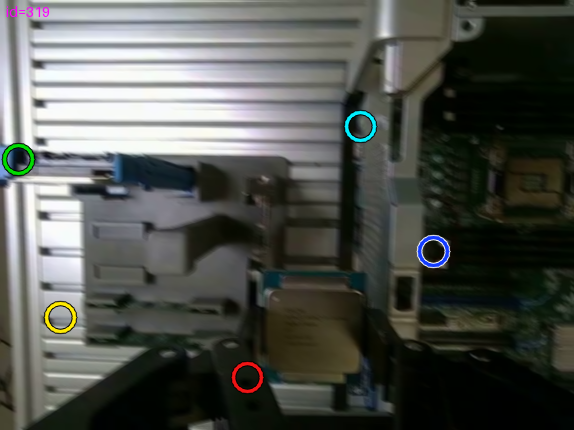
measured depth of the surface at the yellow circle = 391 millimeters
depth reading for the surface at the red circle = 85 millimeters
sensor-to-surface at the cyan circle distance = 321 millimeters
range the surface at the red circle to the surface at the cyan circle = 277 millimeters
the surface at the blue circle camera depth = 337 millimeters
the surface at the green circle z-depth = 215 millimeters
